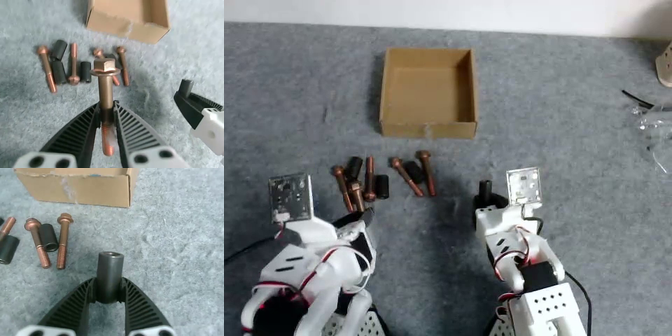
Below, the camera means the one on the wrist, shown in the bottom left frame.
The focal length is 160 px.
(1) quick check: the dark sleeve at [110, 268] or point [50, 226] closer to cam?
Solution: the dark sleeve at [110, 268]
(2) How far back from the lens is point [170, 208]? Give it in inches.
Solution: 8 inches
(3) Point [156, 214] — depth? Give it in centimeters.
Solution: 21 centimeters
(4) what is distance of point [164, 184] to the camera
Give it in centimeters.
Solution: 24 centimeters
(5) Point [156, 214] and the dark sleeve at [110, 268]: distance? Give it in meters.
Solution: 0.13 meters
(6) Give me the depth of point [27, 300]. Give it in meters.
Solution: 0.17 meters
